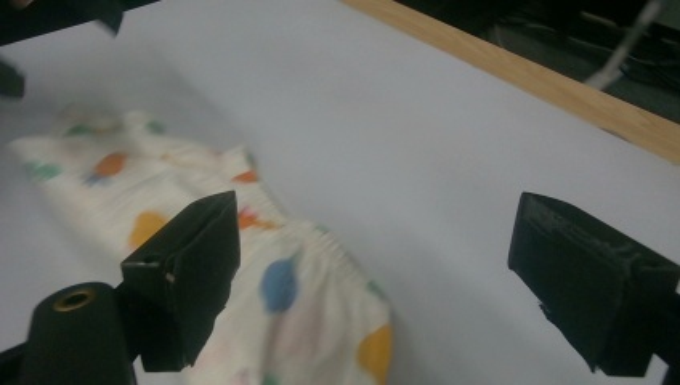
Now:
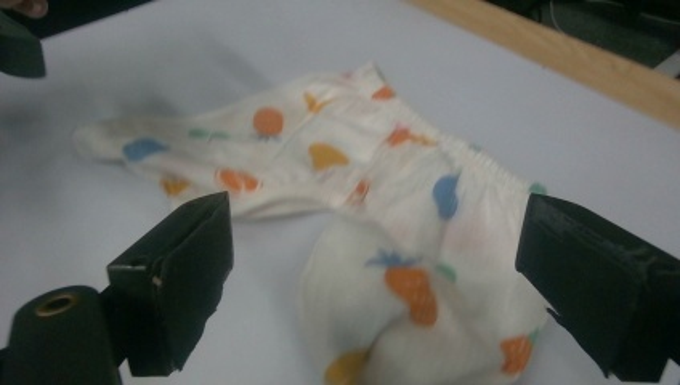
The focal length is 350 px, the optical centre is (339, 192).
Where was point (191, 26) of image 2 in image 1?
[177, 29]
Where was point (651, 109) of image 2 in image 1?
[555, 101]
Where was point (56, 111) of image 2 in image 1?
[56, 98]
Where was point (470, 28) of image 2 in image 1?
[419, 37]
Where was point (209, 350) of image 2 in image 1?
hidden
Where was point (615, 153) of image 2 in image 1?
[524, 128]
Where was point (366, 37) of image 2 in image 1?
[332, 42]
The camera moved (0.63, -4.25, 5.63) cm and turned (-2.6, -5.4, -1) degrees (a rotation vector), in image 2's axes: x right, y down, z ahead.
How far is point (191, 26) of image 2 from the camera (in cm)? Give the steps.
Same point in image 1: (177, 29)
Lens distortion: small
Without the rotation = (177, 29) rotated by (2.6, 5.4, 1) degrees = (215, 13)
Disparity in x = 215 - 191 = 24 px
Pixels from centre = 215 - 339 = -124 px
Depth = (focal length * move right - pixels from centre * move ahead) / disparity = (350 * 0.63 - (-124) * 5.63) / 24 = (220.5 - (-698.12)) / 24 = 918.62 / 24 = 38.3 cm
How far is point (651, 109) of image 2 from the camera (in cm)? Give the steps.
Same point in image 1: (555, 101)
Lens distortion: small
Without the rotation = (555, 101) rotated by (2.6, 5.4, 1) degrees = (609, 81)
Disparity in x = 609 - 651 = -42 px
Pixels from centre = 609 - 339 = 270 px
Depth = (focal length * move right - pixels from centre * move ahead) / disparity = (350 * 0.63 - 270 * 5.63) / (-42) = (220.5 - 1520.1) / (-42) = -1299.6 / (-42) = 30.9 cm
